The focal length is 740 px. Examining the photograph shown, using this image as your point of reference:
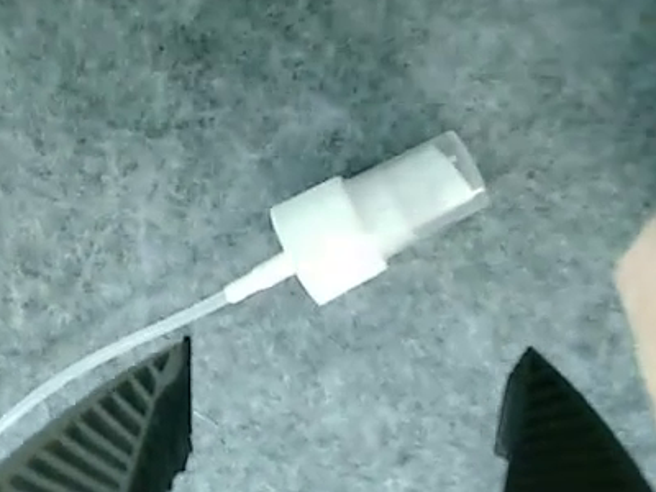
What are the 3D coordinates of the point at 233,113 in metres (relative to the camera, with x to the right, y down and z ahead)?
(-0.020, -0.028, 0.157)

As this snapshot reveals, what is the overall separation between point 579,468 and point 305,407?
0.320 ft

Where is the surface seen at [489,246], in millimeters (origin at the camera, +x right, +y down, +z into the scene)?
(36, 0, 170)

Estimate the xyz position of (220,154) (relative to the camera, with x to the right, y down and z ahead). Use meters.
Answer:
(-0.023, -0.020, 0.160)

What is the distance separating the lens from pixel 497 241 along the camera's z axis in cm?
17.0

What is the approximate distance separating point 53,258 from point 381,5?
0.092 metres

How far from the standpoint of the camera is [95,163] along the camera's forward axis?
0.522 ft

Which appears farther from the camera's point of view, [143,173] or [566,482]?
[143,173]

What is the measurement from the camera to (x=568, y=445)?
100 mm

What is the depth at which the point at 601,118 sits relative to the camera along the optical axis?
0.527 ft

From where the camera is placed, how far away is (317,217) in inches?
6.09

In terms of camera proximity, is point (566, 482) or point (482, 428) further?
point (482, 428)

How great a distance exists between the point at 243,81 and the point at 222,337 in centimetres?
6.1

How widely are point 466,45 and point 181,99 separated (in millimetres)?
60

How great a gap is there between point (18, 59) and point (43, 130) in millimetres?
15

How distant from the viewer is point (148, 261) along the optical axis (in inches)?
6.63

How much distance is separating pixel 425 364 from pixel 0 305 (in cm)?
10.3

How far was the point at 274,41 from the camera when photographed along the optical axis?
151 mm

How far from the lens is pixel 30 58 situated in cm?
15.0

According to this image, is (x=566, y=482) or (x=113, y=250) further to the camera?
(x=113, y=250)

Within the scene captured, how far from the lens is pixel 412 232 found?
0.534 ft
